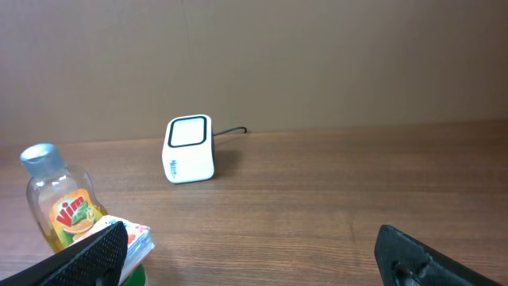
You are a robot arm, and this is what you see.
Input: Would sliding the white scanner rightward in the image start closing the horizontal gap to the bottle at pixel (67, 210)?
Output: no
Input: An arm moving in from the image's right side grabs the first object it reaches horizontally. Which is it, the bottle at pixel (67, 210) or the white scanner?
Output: the white scanner
